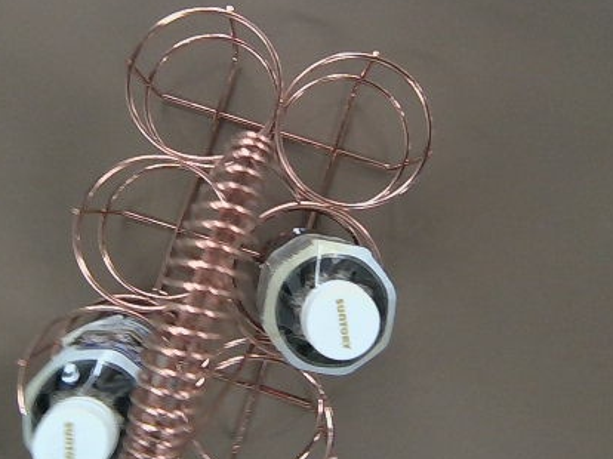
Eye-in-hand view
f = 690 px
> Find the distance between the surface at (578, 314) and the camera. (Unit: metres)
0.506 metres
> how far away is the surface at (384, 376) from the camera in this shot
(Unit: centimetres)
50.6 centimetres
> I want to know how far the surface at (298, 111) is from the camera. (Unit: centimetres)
49.7 centimetres
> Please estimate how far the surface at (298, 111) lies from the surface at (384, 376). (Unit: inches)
7.9 inches
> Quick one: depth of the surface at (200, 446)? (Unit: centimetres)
50.6 centimetres
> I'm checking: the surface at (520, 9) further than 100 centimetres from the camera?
nope
